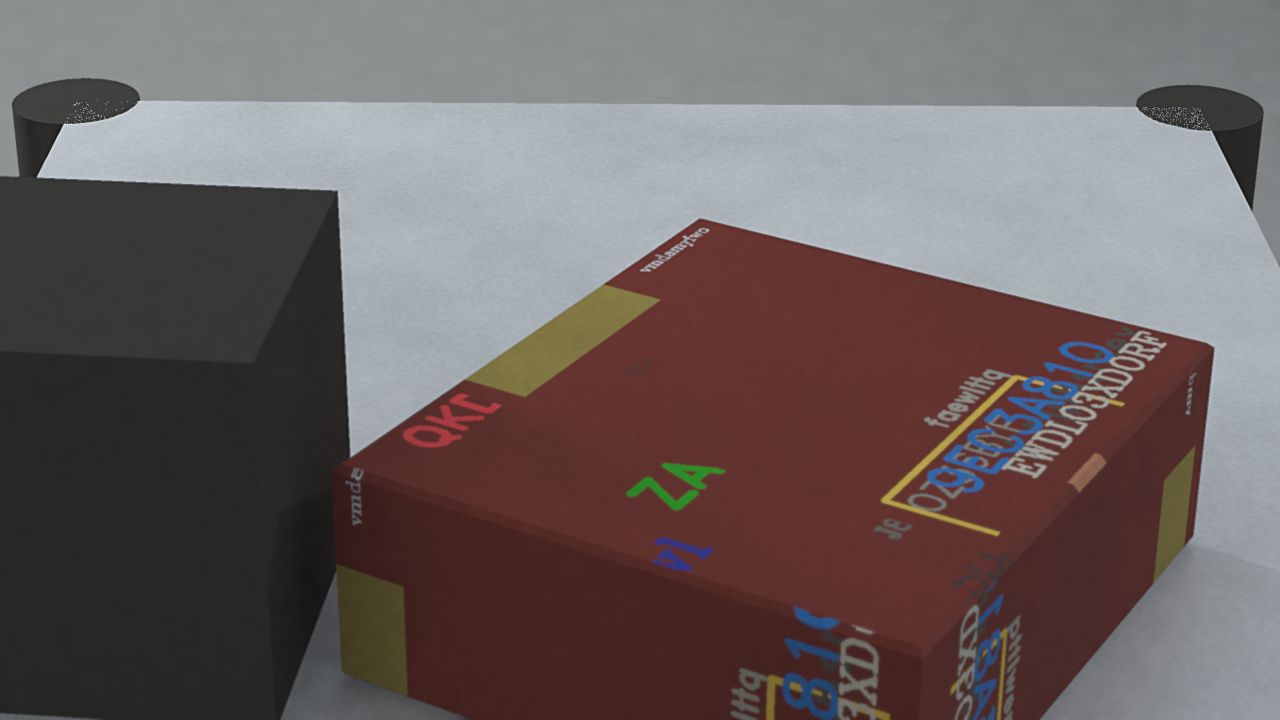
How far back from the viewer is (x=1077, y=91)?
3.431 metres

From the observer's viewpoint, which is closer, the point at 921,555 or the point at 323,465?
the point at 921,555

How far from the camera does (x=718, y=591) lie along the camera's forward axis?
0.276m

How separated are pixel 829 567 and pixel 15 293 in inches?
3.66

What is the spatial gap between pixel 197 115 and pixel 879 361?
18.2 cm

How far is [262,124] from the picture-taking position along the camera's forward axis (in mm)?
461

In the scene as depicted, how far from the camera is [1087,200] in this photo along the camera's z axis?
43.4 centimetres

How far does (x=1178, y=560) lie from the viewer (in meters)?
0.335

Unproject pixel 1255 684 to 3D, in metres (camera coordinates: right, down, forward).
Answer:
(0.070, 0.037, 0.310)

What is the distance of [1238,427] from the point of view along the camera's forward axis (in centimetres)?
36.6

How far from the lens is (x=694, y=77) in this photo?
11.374ft

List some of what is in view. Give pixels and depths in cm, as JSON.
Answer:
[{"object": "box", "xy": [773, 499], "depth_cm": 29.2}]

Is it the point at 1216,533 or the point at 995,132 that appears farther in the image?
the point at 995,132

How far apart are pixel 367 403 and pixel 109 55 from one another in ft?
10.649

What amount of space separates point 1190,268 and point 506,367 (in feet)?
0.446

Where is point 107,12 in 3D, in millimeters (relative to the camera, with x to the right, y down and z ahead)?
(-718, -469, 3673)

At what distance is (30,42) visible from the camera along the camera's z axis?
356.7cm

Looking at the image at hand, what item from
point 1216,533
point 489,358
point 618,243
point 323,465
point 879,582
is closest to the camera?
point 879,582
